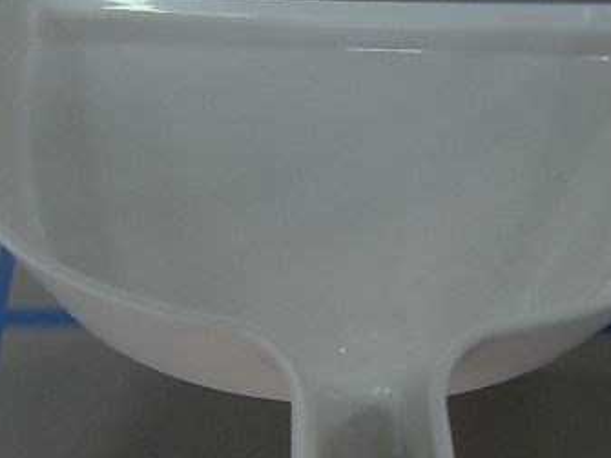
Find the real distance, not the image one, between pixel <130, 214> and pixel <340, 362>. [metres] 0.077m
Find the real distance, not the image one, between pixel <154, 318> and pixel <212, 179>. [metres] 0.097m
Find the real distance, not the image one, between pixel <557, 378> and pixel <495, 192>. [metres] 0.177m
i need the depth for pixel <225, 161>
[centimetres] 26.2cm
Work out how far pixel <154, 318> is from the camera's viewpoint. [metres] 0.169m
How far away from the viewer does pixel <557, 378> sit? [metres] 0.401m
